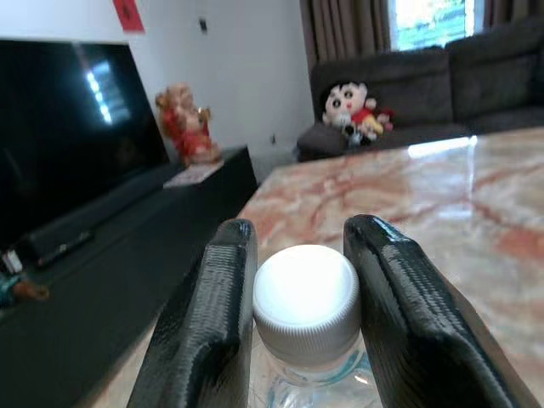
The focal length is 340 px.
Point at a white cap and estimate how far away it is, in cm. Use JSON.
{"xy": [307, 303], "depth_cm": 7.9}
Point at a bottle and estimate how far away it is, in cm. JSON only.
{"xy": [314, 365], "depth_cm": 8.0}
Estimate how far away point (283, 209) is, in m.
0.541
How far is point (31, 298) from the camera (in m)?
0.783
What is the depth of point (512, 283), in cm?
28.1
